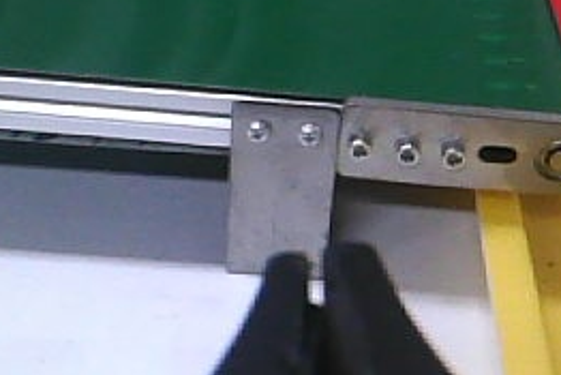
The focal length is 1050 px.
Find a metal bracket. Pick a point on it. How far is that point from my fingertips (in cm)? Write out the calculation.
Where the fingertips would meet: at (339, 333), depth ≈ 11.7 cm
Metal bracket: at (283, 153), depth ≈ 32.5 cm
Ahead = object depth − fingertip depth = 32.5 − 11.7 = 20.8 cm
Right of the fingertips ≈ -1.2 cm
Down from the fingertips ≈ 0.2 cm
Distance = √(ahead² + right² + down²) = √(20.8² + (-1.2)² + 0.2²) = 20.8 cm
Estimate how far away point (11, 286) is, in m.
0.341
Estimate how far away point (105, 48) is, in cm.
33.6
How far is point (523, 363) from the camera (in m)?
0.295
